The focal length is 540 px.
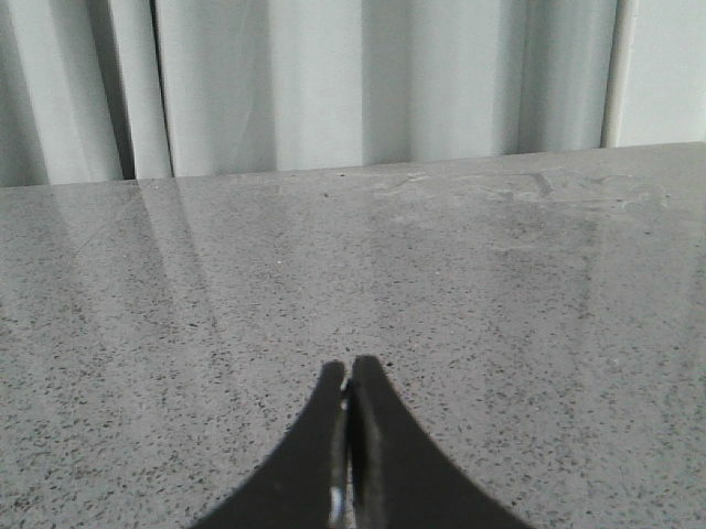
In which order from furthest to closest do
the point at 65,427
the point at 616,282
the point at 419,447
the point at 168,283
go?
the point at 168,283, the point at 616,282, the point at 65,427, the point at 419,447

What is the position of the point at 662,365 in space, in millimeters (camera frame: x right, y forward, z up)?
(155, 272, -56)

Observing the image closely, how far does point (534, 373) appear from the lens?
0.890 ft

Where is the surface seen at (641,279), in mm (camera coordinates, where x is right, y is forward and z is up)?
(190, 356, -18)

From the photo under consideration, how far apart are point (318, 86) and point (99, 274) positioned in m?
0.345

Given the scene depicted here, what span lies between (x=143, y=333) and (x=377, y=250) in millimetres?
180

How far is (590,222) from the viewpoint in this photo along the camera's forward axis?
0.452m

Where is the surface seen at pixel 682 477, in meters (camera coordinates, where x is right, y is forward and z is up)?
(0.127, 0.208, -0.086)

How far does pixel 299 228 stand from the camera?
0.475 metres

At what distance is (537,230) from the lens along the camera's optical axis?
1.445 feet

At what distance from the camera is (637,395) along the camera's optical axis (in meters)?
0.253

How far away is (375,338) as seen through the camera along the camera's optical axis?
30.6 centimetres

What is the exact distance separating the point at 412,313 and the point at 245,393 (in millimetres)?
113

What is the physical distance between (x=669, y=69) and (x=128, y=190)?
632mm

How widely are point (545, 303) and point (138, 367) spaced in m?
0.238

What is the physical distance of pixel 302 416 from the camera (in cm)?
8.9

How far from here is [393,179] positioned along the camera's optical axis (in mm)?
601

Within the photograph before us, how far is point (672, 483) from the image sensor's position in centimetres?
20.6

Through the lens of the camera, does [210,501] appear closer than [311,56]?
Yes

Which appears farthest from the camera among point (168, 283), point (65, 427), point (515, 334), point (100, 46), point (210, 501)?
point (100, 46)

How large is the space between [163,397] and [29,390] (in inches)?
2.86

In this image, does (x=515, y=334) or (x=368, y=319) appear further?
(x=368, y=319)

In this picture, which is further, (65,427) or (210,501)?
(65,427)
